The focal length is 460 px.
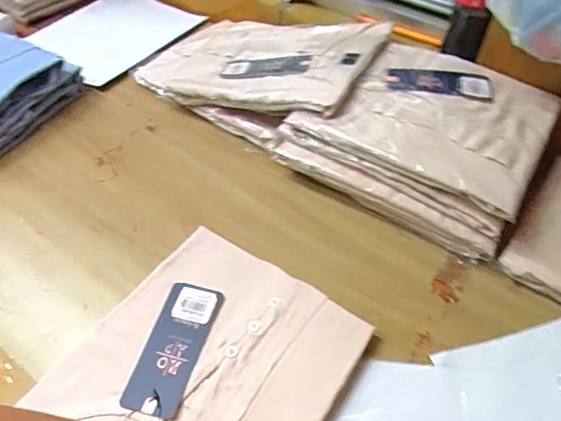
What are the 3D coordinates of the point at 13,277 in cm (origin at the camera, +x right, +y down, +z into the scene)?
(-27.0, 6.8, 46.8)

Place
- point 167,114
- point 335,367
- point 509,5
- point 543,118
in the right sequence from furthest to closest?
point 167,114, point 543,118, point 509,5, point 335,367

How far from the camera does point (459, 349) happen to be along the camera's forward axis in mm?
429

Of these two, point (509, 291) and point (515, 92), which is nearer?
point (509, 291)

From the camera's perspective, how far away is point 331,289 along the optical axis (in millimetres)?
475

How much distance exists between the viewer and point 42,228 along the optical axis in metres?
0.51

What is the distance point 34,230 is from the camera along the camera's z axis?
51.1cm

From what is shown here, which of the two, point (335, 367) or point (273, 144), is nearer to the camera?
point (335, 367)

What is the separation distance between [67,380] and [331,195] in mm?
329

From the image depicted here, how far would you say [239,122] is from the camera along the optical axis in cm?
60.6

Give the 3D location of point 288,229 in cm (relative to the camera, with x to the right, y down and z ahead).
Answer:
(0.9, 2.2, 51.7)

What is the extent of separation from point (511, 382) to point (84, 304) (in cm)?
39.8

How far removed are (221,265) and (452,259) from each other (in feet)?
0.81

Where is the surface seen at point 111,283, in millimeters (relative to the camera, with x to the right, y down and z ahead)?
(-171, 74, 468)

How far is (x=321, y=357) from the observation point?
1.312 feet

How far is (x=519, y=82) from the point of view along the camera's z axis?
550mm

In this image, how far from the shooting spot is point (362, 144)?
49.3 centimetres

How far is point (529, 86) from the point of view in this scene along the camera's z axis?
546mm

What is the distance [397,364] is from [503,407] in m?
0.09

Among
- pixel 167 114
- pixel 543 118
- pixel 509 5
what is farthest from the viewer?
pixel 167 114

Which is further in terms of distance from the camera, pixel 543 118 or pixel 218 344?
pixel 543 118

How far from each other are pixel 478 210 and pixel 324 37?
0.32m

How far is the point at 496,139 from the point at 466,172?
0.06 m
